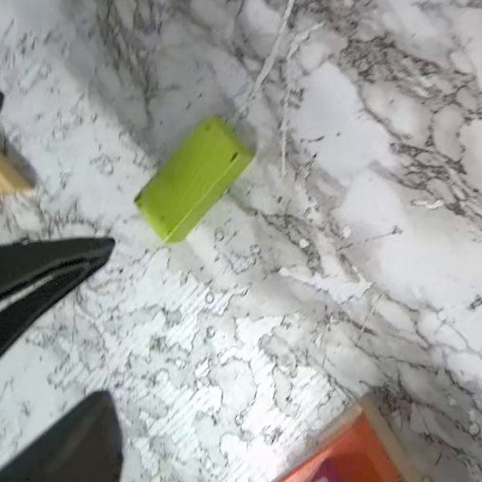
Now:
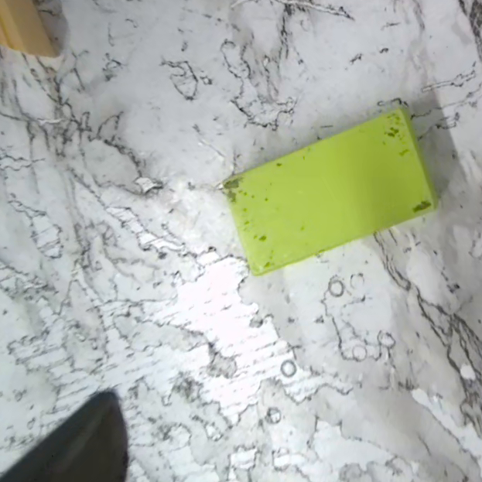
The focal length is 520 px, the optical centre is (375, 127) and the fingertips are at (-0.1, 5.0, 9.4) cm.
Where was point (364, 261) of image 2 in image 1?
[228, 211]
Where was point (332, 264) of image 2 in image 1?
[211, 222]
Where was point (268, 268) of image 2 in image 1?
[175, 241]
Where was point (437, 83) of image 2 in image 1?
[232, 97]
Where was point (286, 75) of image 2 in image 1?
[156, 133]
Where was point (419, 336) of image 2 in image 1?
[272, 237]
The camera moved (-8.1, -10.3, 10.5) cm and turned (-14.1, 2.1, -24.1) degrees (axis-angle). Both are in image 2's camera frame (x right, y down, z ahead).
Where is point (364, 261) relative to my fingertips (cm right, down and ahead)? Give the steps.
In image 1: (228, 211)
Lens distortion: small
Without the rotation = (228, 211) rotated by (14.1, -2.1, 24.1) degrees = (212, 14)
Disparity in y = 14 - 261 = -247 px
Pixels from centre = 14 - 127 = -113 px
Depth = (focal length × move down - pixels from centre × move ahead) / disparity = (520 × (-10.3) - (-113) × 10.5) / (-247) = (-5356 - (-1186.5)) / (-247) = -4169.5 / (-247) = 16.9 cm
Right of the camera ≈ -0.3 cm
Down from the camera ≈ 4.1 cm
Offset = (right, down, depth) - fingertips = (-0.3, 4.1, 16.9) - (-0.1, 5.0, 9.4) = (-0.2, -0.9, 7.5) cm
Between the fingers? no
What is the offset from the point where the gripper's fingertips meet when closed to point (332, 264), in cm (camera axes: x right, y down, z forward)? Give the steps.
In image 1: (211, 222)
Lens distortion: small
Without the rotation = (211, 222) rotated by (14.1, -2.1, 24.1) degrees = (192, 17)
Disparity in y = 17 - 264 = -247 px
Pixels from centre = 17 - 127 = -110 px
Depth = (focal length × move down - pixels from centre × move ahead) / disparity = (520 × (-10.3) - (-110) × 10.5) / (-247) = (-5356 - (-1155)) / (-247) = -4201 / (-247) = 17.0 cm
Right of the camera ≈ -1.4 cm
Down from the camera ≈ 4.2 cm
Offset = (right, down, depth) - fingertips = (-1.4, 4.2, 17.0) - (-0.1, 5.0, 9.4) = (-1.3, -0.8, 7.6) cm
Between the fingers? no
